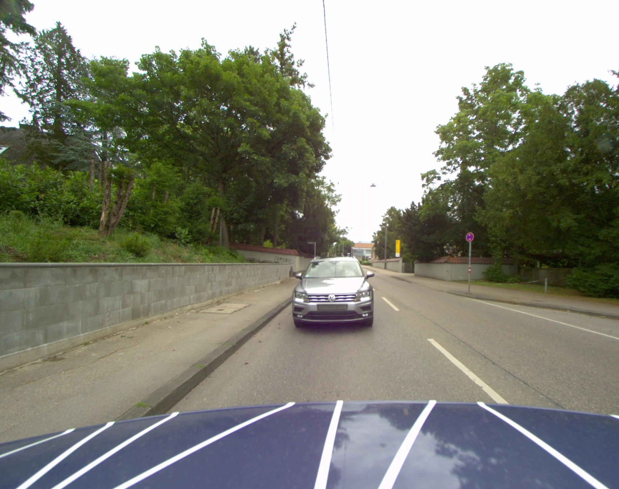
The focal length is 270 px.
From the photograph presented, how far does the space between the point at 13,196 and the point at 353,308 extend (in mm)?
8273

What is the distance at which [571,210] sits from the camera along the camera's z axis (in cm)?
1240

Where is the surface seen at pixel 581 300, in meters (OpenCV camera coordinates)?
(11.92, 2.43, 10.52)

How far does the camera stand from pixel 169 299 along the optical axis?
660 centimetres

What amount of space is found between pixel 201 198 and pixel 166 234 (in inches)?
115

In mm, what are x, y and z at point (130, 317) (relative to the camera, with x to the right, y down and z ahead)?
(-3285, 1379, 5469)

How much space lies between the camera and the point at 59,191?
27.9ft

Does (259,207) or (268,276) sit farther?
(259,207)

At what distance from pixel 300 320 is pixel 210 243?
10.6 m

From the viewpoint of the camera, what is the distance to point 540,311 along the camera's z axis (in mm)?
8769

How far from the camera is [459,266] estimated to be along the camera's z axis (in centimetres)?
2084

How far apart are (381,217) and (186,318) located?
58.7 m

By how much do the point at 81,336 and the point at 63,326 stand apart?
354 millimetres

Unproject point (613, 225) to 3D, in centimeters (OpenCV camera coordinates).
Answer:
(1276, -83, 1017)

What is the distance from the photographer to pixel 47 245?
644cm

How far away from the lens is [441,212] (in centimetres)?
2121

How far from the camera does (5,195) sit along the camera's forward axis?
7316mm

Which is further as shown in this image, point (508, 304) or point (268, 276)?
point (268, 276)

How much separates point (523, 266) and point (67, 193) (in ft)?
80.5

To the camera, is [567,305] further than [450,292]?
No

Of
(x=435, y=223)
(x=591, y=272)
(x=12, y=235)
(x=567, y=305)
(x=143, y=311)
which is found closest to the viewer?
(x=143, y=311)

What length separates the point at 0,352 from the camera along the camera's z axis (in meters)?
3.52

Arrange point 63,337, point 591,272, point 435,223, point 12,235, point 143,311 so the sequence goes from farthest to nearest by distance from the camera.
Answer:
1. point 435,223
2. point 591,272
3. point 12,235
4. point 143,311
5. point 63,337
